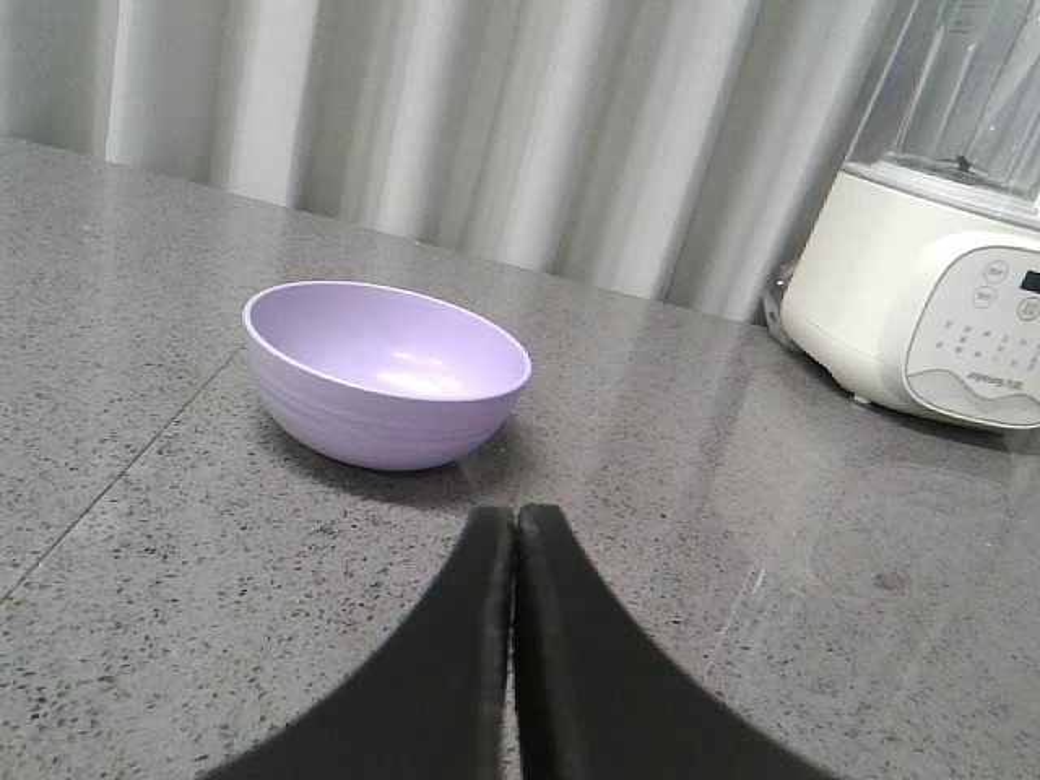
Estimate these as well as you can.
open gripper how much for the bowl in cm?

11.9cm

What is the distance between the camera and the bowl in cm?

43.9cm

